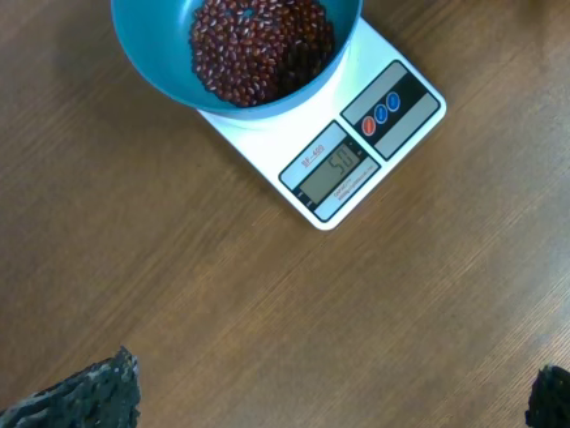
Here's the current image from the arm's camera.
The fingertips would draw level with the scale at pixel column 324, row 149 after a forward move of 27.5 cm.
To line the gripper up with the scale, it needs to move 1.5 cm left.
